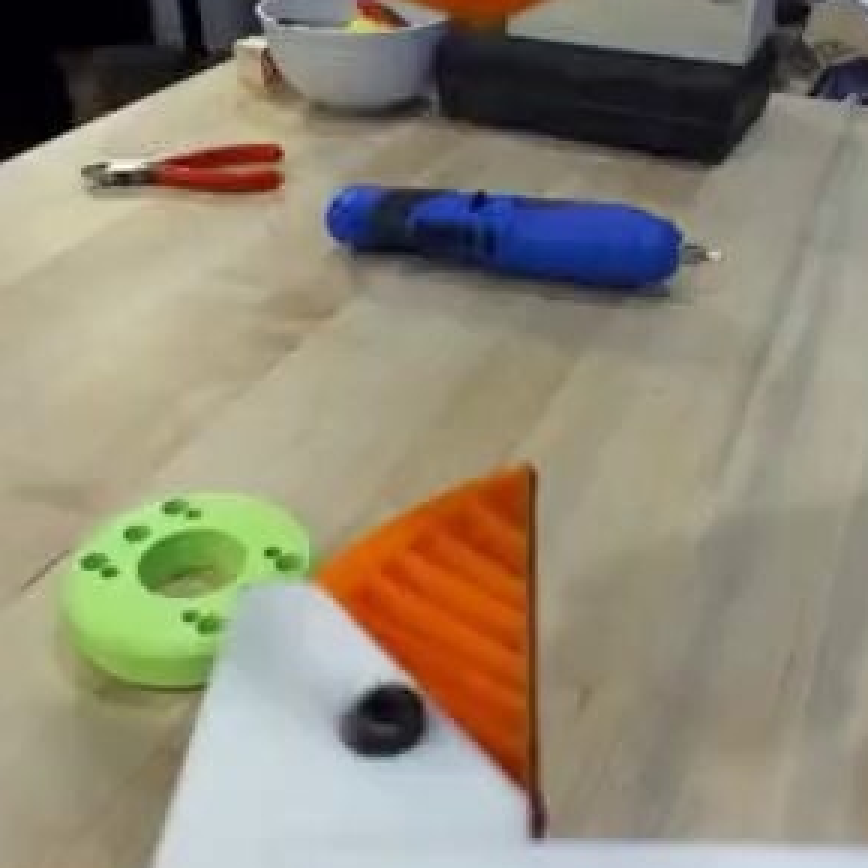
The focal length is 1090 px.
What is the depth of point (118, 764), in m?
0.34
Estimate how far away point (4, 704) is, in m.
0.36
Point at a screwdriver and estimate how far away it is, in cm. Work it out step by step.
Pixel: (590, 244)
Endpoints: (328, 218), (713, 256)
Apparent span = sqrt((713 - 328)^2 + (256 - 218)^2) = 387 px
True span ≈ 23.1 cm
Depth = focal length * true span / apparent span = 1090 * 23.1 / 387 = 65.1 cm
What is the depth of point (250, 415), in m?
0.51
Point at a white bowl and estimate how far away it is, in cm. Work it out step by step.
Pixel: (361, 70)
Endpoints: (271, 48), (437, 48)
Apparent span = 437 - 271 = 166 px
True span ≈ 12.4 cm
Depth = focal length * true span / apparent span = 1090 * 12.4 / 166 = 81.4 cm
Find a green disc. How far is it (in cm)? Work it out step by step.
Pixel: (181, 551)
Endpoints: (95, 662), (250, 498)
Apparent span = sqrt((250 - 95)^2 + (662 - 498)^2) = 226 px
True span ≈ 8.5 cm
Depth = focal length * true span / apparent span = 1090 * 8.5 / 226 = 41.0 cm
